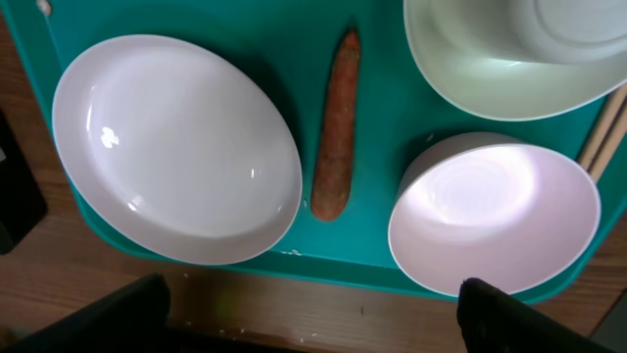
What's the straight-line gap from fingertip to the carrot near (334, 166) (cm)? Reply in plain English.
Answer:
Straight-line range from the fingertips to the carrot near (334, 166): 12.5 cm.
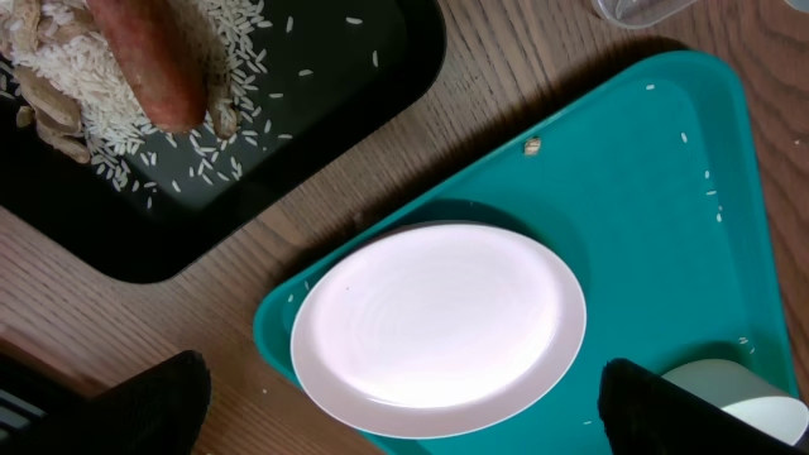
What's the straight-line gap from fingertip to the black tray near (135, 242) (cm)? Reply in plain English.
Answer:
Straight-line range from the fingertips to the black tray near (135, 242): 17.7 cm.
